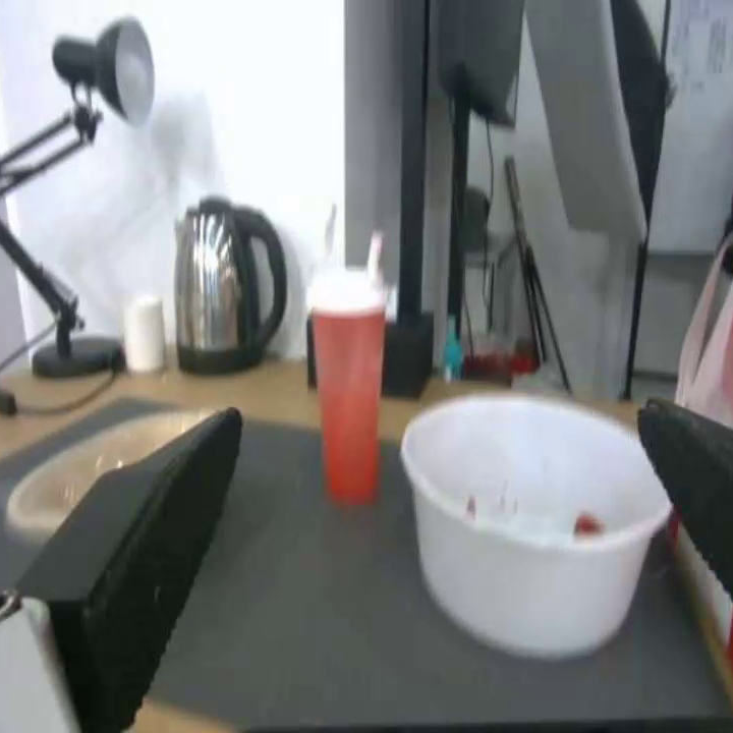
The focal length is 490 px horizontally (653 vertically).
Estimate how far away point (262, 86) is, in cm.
91.2
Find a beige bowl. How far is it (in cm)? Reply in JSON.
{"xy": [52, 490], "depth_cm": 45.1}
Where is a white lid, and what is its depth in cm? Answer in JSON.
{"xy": [341, 291], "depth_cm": 49.8}
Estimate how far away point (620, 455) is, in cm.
48.2
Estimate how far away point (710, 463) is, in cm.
9.5
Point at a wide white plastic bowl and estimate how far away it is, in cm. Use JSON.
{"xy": [504, 469], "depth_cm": 55.0}
